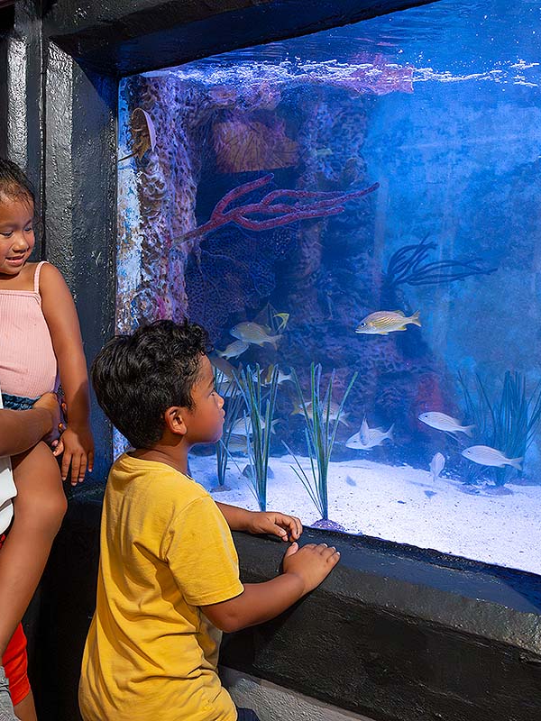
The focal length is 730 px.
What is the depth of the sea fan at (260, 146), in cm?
235.2
